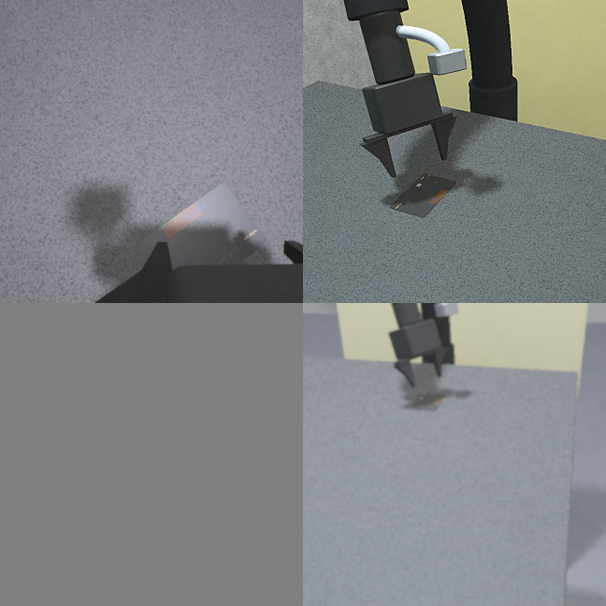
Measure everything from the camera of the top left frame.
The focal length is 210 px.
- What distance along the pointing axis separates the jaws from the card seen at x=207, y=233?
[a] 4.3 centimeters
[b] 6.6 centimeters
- a
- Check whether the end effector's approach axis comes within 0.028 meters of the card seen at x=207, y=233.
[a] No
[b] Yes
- b
